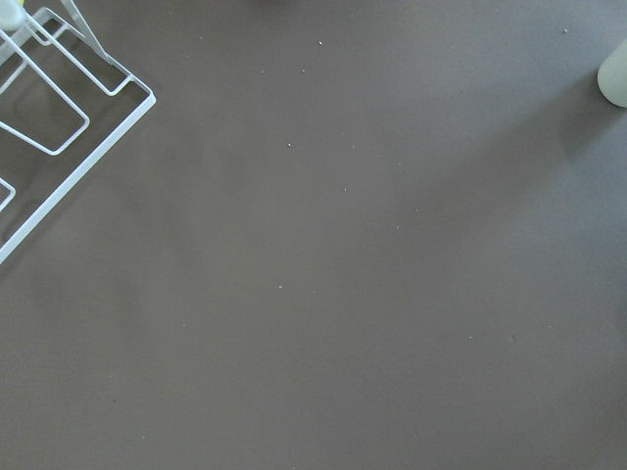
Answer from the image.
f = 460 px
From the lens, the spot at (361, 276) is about 42.7 centimeters away.
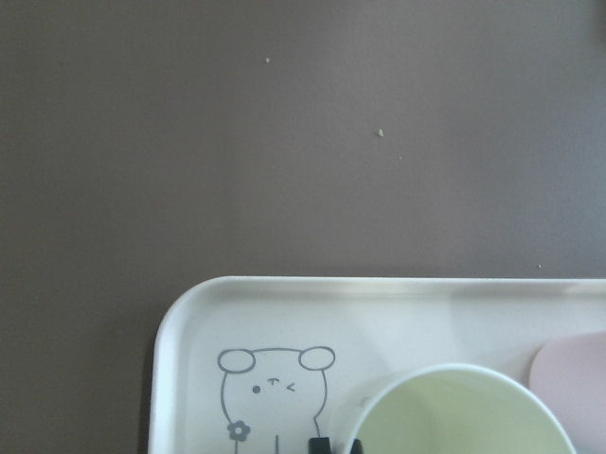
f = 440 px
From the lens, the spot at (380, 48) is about 27.8 centimeters away.
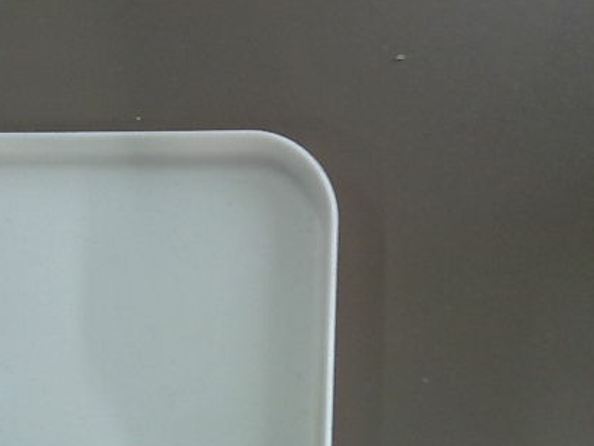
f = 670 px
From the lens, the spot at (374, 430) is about 24.8 centimeters away.
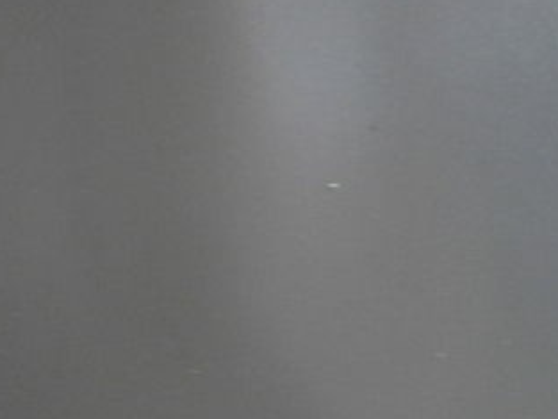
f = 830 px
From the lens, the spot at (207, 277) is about 24.8 centimeters away.
